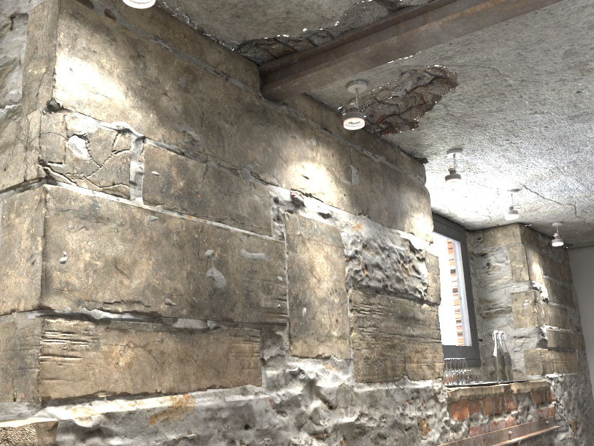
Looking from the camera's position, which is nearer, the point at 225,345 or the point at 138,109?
the point at 138,109

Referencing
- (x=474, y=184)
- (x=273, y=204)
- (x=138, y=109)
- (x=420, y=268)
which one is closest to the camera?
(x=138, y=109)

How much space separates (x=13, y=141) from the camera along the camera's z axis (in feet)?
4.68

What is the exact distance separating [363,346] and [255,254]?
0.67 metres

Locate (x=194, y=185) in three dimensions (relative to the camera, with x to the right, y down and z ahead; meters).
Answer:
(-0.28, -0.10, 1.74)

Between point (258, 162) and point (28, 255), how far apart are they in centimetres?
83

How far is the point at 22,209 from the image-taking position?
139 centimetres

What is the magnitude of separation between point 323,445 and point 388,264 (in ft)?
2.76

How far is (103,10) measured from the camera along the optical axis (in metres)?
1.58

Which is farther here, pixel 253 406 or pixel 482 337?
pixel 482 337

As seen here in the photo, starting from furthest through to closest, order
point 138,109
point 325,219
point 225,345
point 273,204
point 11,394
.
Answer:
point 325,219, point 273,204, point 225,345, point 138,109, point 11,394

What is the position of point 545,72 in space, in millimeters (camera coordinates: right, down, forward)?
(891, -538, 2243)

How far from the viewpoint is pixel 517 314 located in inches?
171

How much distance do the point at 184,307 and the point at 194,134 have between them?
19.3 inches

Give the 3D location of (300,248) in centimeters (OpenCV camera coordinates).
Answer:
(1, 8, 211)

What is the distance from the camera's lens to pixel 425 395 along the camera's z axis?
2656mm

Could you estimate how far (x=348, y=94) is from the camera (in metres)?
2.35

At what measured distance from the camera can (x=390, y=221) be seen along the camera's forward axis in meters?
2.70

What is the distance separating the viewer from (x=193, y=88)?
181cm

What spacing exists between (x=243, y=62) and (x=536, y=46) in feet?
3.15

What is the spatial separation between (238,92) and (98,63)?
1.75 feet

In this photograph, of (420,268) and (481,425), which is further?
(481,425)

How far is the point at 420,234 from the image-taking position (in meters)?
2.94
